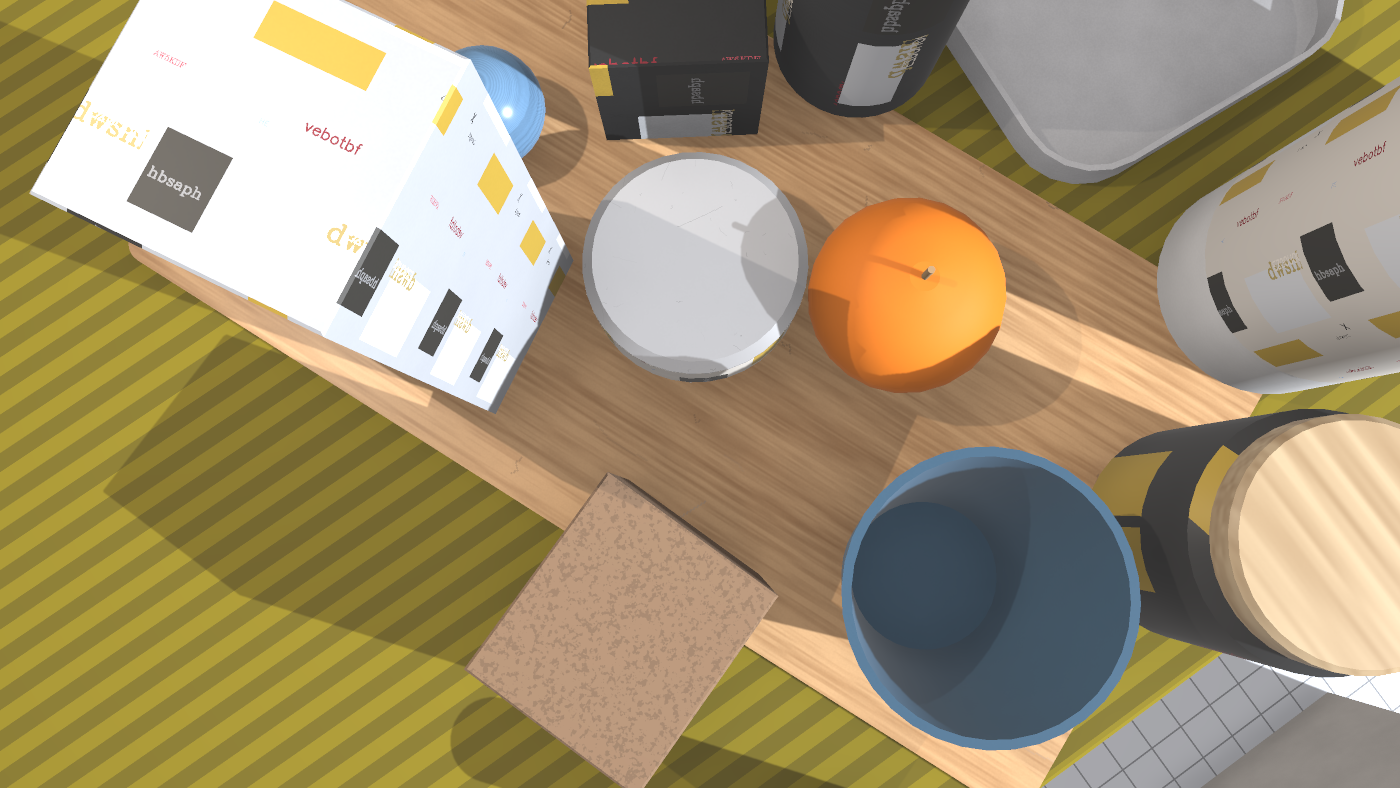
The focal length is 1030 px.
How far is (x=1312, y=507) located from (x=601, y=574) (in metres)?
0.208

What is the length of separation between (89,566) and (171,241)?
9.63 inches

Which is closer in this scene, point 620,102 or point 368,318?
point 368,318

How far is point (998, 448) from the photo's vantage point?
1.024ft

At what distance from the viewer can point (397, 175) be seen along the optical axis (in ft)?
0.738

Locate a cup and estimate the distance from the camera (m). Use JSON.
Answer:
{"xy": [990, 598], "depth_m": 0.399}

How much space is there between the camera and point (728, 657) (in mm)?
304

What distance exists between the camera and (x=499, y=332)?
35.8 cm

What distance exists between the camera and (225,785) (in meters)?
0.397

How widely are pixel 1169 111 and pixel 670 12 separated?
0.216 m

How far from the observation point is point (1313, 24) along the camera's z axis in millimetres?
428

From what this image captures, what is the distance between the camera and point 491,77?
378 mm

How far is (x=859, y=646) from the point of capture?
0.306 meters

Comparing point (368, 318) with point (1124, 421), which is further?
point (1124, 421)

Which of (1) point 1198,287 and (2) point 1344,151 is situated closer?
(2) point 1344,151

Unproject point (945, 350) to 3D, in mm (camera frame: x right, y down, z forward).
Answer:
(85, -15, 355)

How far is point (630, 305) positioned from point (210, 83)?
177 mm

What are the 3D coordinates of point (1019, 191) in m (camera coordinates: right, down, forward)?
(0.131, -0.083, 0.420)
